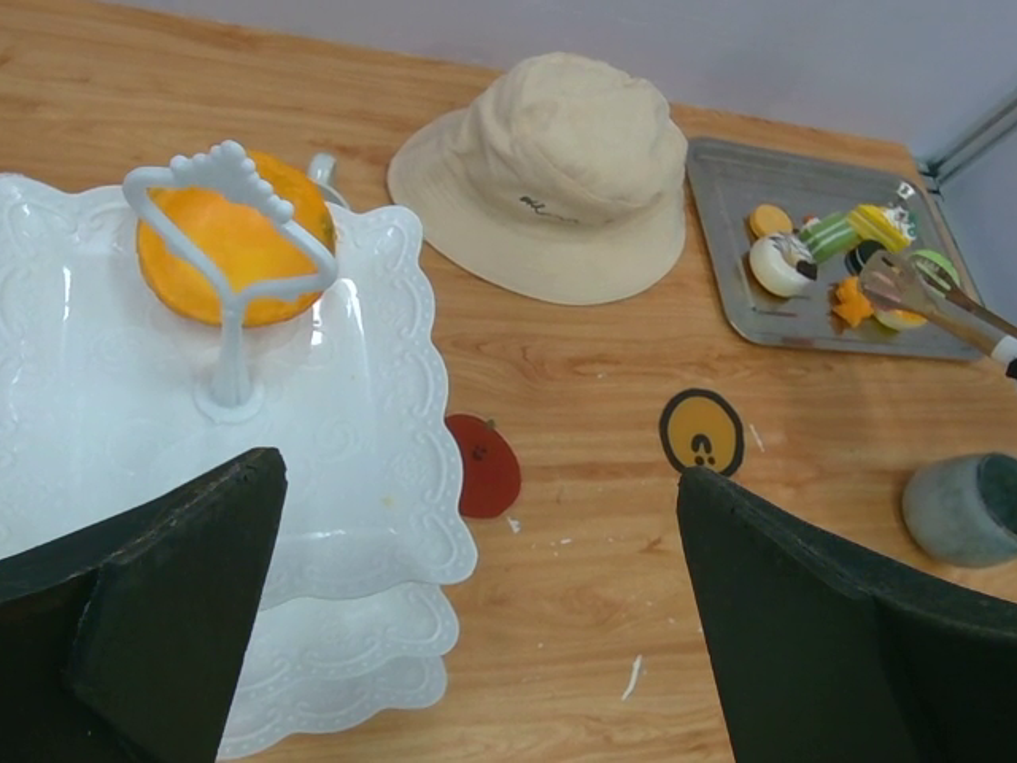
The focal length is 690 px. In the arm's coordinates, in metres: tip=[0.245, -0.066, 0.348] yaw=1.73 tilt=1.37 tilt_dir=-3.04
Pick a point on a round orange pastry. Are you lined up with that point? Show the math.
Round orange pastry: at (239, 239)
Spot straight below the gripper: (407, 561)
Error right in the image ≈ -0.068 m
Error up in the image ≈ 0.090 m
Image right, in the arm's axes = (cos(yaw), sin(yaw)) = (cos(1.73), sin(1.73)) = (-0.159, 0.987)
Image up, in the arm's axes = (-sin(yaw), cos(yaw)) = (-0.987, -0.159)
Move = error right × image right + error up × image up = -0.068 × (-0.159, 0.987) + 0.090 × (-0.987, -0.159) = (-0.078, -0.081) m
Goal = tip + move = (0.245, -0.066) + (-0.078, -0.081) = (0.167, -0.147) m
Length of the move = √((-0.078)² + (-0.081)²) = 0.112 m
Lined up (within 0.02 m)? 0.112 ≥ 0.02, so no
